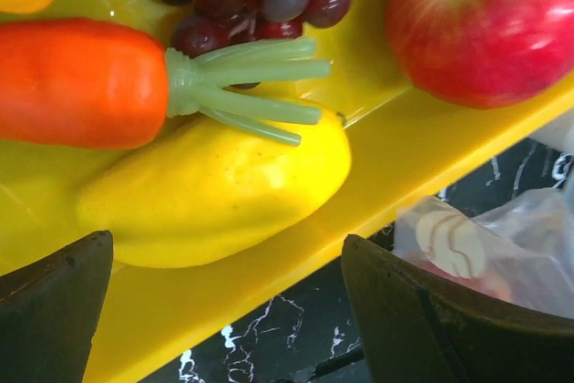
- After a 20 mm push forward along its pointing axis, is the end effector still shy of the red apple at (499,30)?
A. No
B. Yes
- B
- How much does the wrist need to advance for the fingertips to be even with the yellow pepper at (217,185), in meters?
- 0.015 m
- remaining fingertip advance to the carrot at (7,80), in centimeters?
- 1.4 cm
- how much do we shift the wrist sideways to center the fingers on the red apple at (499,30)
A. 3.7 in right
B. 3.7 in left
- A
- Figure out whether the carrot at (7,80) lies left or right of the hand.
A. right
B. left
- B
